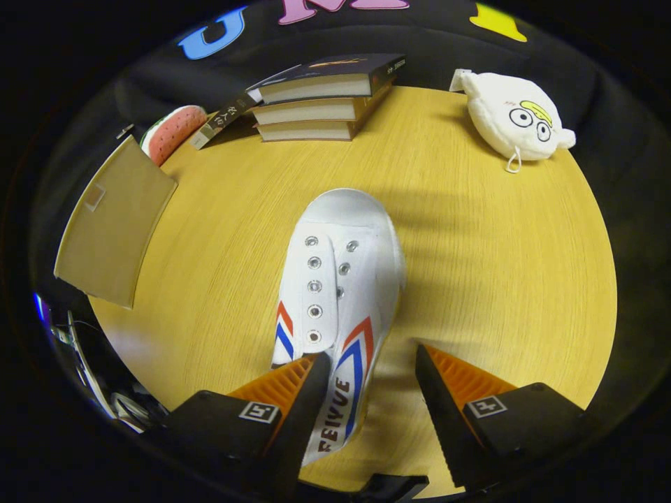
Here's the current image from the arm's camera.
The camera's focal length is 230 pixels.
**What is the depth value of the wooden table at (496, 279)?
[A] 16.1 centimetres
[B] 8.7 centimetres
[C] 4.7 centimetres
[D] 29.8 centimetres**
[A]

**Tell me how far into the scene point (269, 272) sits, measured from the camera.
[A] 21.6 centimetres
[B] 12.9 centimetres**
[A]

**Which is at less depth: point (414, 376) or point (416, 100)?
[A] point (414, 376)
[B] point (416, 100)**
[A]

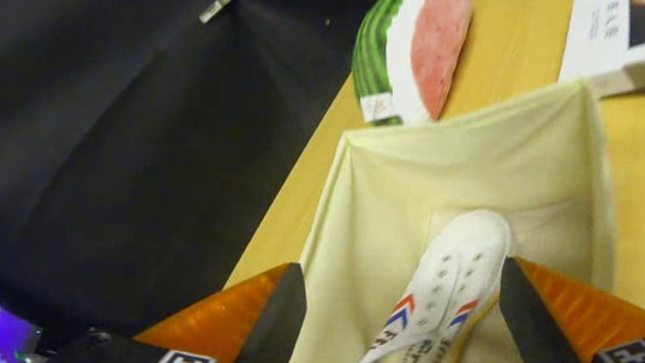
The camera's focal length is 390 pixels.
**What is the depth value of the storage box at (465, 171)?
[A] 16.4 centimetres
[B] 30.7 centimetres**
[B]

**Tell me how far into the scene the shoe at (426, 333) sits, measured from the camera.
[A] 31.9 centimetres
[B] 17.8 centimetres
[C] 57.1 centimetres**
[A]

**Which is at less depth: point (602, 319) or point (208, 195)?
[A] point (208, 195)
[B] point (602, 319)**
[B]

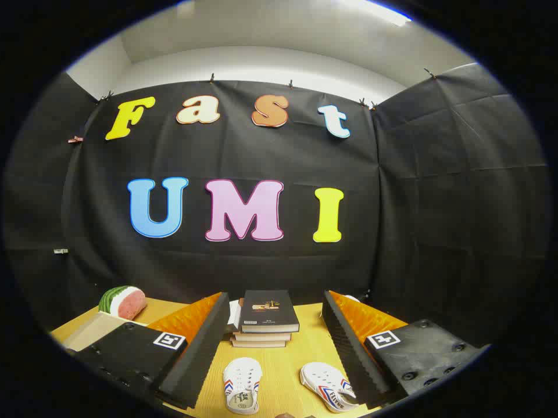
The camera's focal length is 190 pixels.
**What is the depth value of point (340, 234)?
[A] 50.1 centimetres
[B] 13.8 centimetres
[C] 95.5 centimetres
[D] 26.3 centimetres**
[C]

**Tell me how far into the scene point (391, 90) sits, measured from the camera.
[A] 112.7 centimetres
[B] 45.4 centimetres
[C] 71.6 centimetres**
[A]

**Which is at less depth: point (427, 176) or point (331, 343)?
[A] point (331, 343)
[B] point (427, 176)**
[A]

